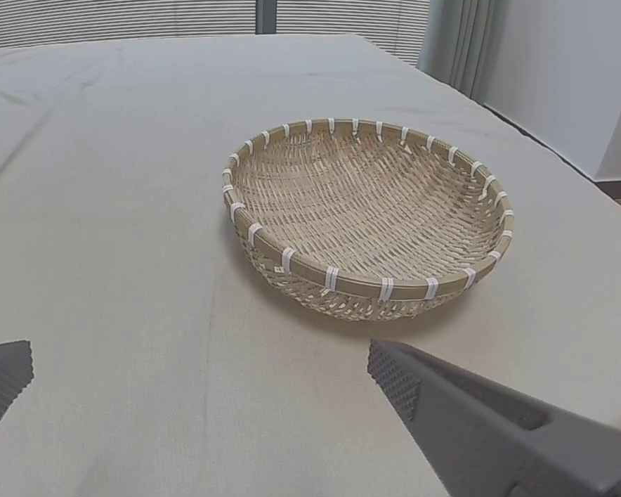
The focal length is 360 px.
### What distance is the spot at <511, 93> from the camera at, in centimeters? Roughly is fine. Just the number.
162

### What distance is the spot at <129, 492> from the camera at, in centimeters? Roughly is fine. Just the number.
19

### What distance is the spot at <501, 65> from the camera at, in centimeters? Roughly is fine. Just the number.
162

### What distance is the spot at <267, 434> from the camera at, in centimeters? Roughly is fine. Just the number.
24

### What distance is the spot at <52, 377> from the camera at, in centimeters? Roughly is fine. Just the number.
23

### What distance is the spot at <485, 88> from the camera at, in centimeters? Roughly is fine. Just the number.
174

